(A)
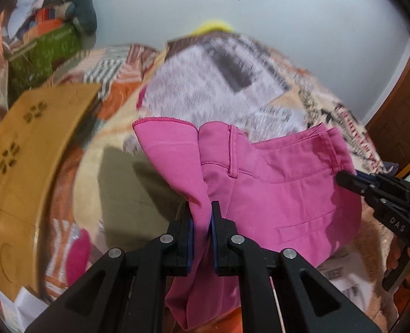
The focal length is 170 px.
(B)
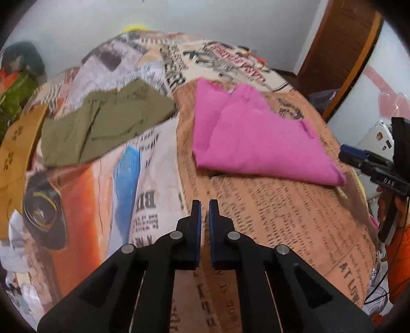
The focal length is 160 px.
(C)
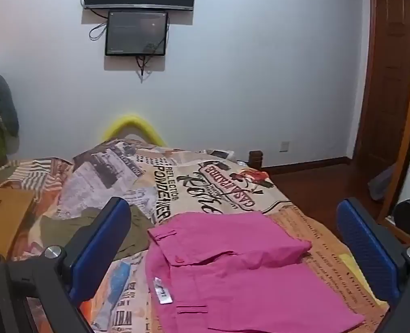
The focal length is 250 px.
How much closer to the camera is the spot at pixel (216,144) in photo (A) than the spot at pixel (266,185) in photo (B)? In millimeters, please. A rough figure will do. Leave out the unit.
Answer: 41
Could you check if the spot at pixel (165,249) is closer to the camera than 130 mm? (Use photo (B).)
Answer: yes
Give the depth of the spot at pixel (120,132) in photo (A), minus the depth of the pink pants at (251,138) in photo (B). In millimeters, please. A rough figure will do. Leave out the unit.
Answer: 65
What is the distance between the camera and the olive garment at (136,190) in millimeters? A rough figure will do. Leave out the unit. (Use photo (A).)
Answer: 147
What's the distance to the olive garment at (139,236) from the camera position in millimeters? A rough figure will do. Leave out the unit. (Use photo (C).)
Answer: 614
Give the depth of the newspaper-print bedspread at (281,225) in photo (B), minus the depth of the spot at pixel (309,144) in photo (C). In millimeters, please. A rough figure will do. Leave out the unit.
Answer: -2042
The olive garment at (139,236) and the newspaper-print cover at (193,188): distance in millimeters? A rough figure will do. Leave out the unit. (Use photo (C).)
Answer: 265
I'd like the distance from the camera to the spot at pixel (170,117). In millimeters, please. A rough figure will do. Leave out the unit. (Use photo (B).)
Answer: 294
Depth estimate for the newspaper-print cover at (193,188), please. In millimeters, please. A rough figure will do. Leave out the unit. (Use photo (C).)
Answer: 815
